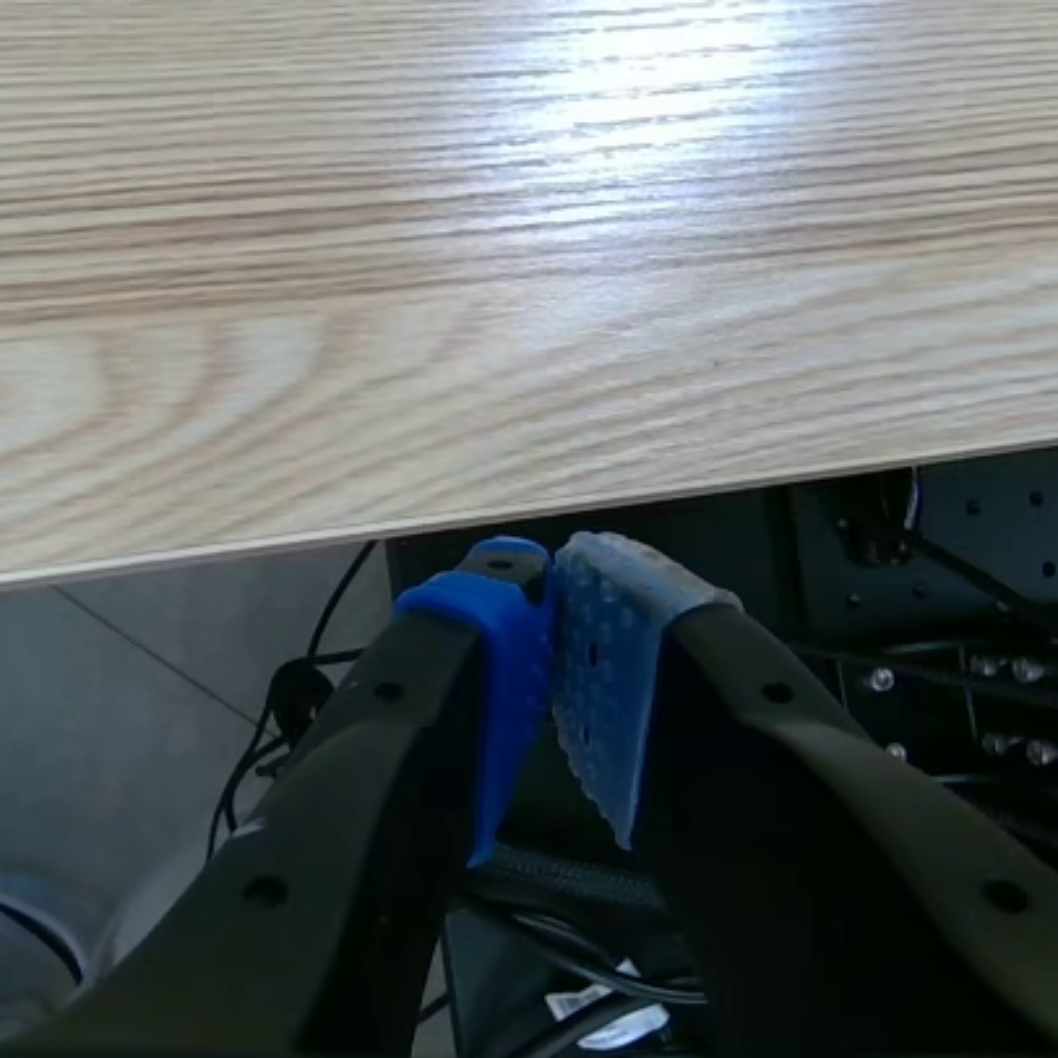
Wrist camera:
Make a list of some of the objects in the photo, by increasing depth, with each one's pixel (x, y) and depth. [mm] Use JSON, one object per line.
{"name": "black cable", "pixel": [548, 947], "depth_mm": 355}
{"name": "black cable", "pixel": [577, 879], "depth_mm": 364}
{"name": "black cable", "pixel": [579, 942], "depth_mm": 366}

